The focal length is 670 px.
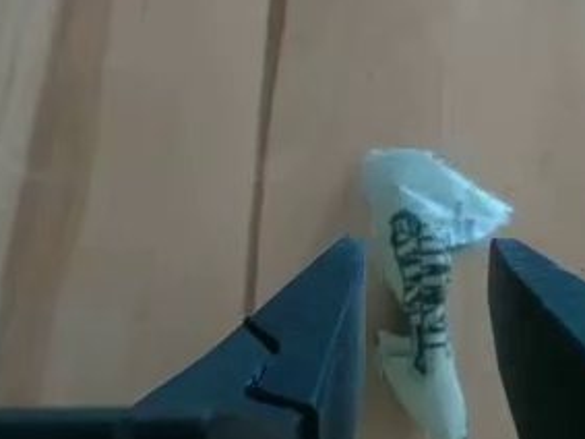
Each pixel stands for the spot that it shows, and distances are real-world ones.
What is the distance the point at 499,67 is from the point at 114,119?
87 millimetres

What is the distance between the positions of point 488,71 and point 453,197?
39mm

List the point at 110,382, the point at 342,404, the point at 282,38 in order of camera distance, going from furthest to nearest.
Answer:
1. the point at 282,38
2. the point at 110,382
3. the point at 342,404

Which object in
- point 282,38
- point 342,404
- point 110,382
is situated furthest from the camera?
point 282,38

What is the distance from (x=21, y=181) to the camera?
0.438 ft

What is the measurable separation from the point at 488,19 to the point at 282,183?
0.066m

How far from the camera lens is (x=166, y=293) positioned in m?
0.131

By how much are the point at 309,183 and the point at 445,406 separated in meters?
0.051

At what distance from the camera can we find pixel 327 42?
0.149 m

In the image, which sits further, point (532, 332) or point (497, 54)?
point (497, 54)

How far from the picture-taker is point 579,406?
0.238 ft

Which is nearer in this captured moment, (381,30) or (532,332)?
(532,332)

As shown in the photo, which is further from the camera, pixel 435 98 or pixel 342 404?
pixel 435 98

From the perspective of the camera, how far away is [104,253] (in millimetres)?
132

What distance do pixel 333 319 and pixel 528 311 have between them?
2.8 centimetres

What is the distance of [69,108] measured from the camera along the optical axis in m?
0.138

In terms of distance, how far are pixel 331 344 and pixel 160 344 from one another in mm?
65

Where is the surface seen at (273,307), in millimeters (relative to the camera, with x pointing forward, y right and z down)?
(80, -2, 10)

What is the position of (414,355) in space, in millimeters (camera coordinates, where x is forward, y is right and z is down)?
(126, 23, 25)

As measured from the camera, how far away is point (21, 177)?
0.134 meters

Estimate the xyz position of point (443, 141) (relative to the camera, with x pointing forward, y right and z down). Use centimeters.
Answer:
(14.6, 3.4, -1.7)

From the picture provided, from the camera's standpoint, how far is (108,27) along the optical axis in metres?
0.143

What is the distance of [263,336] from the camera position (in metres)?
0.073
